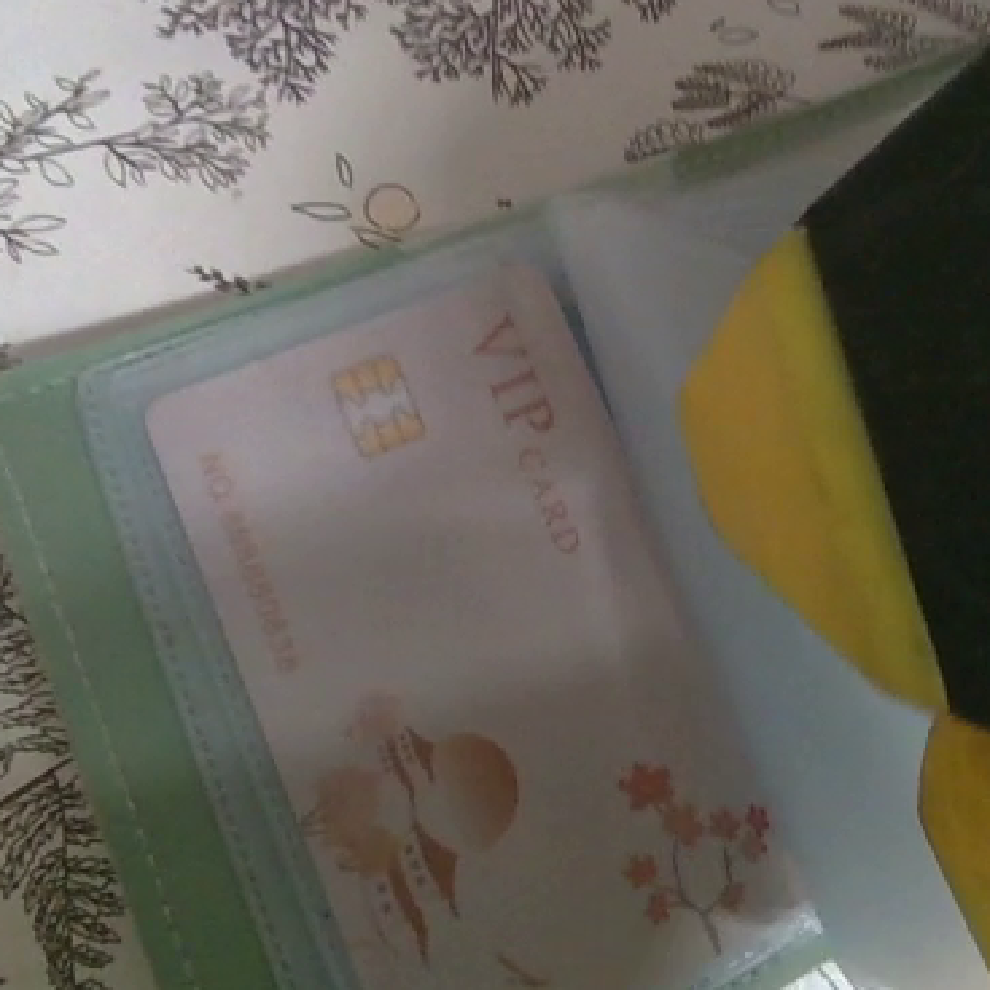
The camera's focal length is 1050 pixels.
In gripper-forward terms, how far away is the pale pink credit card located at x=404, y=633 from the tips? 3 cm
